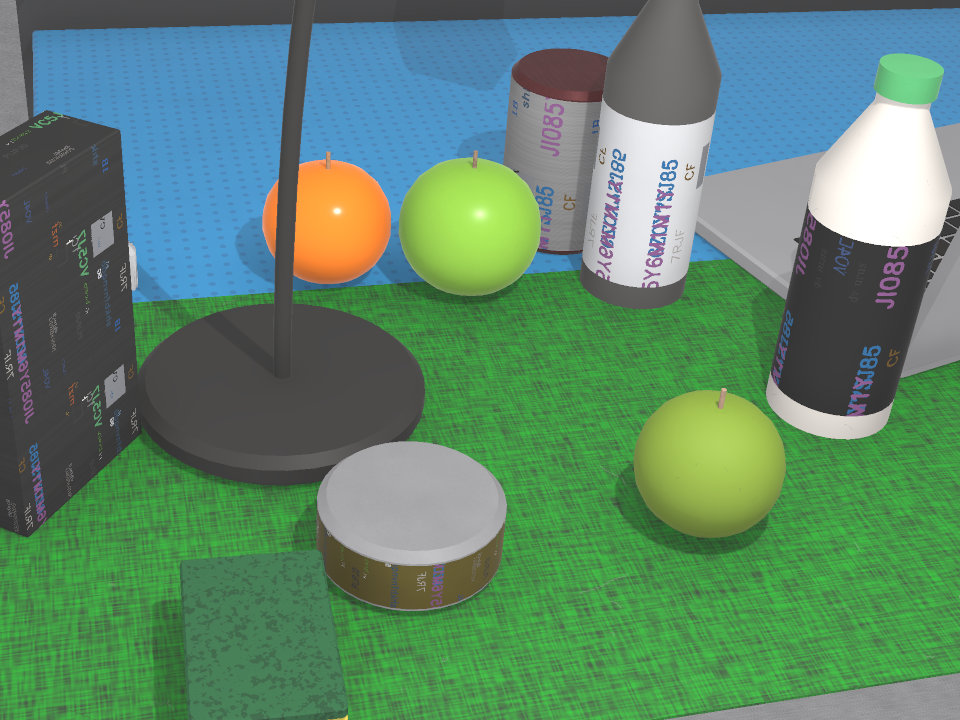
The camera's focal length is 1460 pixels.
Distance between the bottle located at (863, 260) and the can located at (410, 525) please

10.2 inches

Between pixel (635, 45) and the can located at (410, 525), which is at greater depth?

pixel (635, 45)

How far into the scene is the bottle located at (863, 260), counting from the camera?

28.0 inches

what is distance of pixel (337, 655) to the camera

22.5 inches

